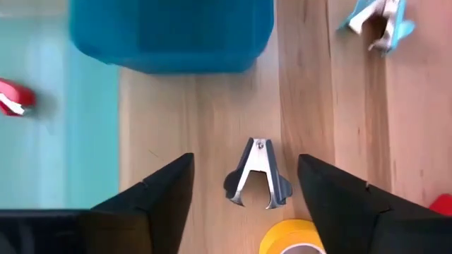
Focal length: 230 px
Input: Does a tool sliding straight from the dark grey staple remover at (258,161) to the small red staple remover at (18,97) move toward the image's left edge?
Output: yes
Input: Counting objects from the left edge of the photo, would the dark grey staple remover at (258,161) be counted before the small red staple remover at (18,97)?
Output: no
